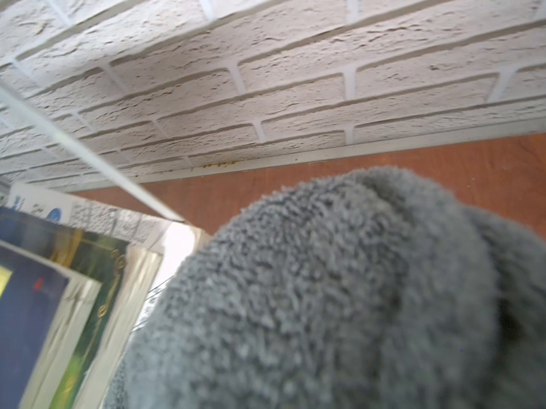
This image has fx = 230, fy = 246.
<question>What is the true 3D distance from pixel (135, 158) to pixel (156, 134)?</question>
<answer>0.097 m.</answer>
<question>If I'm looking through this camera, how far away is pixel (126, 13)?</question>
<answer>0.248 m.</answer>
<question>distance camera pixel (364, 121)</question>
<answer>0.345 m.</answer>
